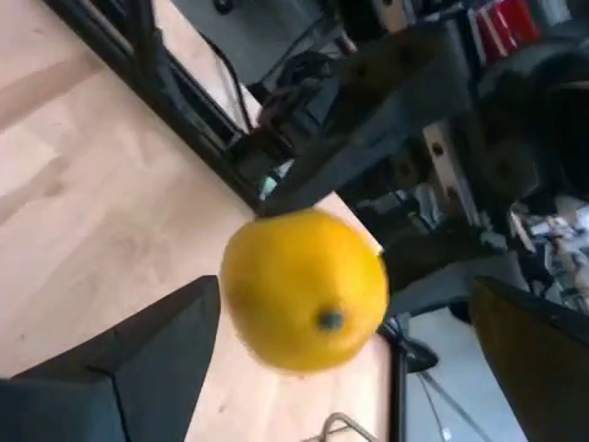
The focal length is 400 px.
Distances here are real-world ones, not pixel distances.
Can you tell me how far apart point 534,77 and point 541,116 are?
0.57 inches

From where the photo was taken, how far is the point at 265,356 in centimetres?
10.8

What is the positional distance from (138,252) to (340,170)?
27.2 cm

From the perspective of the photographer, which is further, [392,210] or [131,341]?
[392,210]

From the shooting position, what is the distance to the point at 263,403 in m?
0.389

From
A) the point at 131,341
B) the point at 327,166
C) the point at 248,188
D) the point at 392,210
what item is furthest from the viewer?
the point at 392,210

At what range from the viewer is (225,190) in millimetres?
469

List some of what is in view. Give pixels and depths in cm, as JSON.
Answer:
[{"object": "lemon", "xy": [304, 291], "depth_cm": 10.3}]

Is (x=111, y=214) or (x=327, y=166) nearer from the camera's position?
(x=327, y=166)

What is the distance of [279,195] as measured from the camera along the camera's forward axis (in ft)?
0.428

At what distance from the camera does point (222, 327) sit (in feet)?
1.274

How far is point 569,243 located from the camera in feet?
10.509

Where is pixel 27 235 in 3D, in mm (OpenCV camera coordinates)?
(-191, 10, 287)

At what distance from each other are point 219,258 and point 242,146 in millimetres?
130

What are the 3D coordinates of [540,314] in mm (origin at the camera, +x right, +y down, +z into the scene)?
(51, 20, 80)

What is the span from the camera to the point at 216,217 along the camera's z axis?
441mm

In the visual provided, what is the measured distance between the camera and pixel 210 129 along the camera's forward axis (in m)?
0.455

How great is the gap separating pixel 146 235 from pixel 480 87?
30.6 centimetres
